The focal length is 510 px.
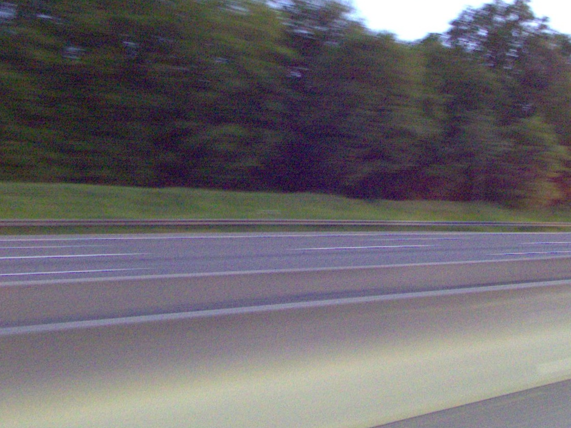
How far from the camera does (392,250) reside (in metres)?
18.2

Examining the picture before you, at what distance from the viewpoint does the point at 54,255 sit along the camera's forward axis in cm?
1551

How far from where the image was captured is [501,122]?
170ft

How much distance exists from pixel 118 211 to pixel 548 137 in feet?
128

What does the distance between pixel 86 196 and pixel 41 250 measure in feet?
48.7

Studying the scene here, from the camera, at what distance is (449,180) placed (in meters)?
45.9

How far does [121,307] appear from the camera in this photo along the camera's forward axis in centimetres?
426

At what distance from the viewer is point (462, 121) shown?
51.2 metres

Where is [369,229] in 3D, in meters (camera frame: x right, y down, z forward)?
(5.60, 0.97, 33.48)

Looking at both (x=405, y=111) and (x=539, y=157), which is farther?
(x=539, y=157)

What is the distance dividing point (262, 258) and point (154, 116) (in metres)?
31.4

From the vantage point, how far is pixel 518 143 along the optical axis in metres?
49.6

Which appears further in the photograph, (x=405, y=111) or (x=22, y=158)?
(x=405, y=111)

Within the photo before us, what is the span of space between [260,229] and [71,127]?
17.5 m

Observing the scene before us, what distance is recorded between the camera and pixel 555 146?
48.1m

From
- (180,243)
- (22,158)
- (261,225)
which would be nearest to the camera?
(180,243)

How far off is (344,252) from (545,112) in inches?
1760

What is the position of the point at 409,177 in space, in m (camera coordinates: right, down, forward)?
(11.56, -3.23, 46.39)

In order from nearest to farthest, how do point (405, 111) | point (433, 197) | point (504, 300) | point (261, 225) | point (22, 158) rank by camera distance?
1. point (504, 300)
2. point (261, 225)
3. point (22, 158)
4. point (405, 111)
5. point (433, 197)

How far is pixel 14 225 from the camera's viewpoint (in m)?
24.8

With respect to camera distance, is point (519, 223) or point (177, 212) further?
point (519, 223)

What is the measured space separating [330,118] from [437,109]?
1054 centimetres

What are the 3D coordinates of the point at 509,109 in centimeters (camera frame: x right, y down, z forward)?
(2555, -1147, 5569)
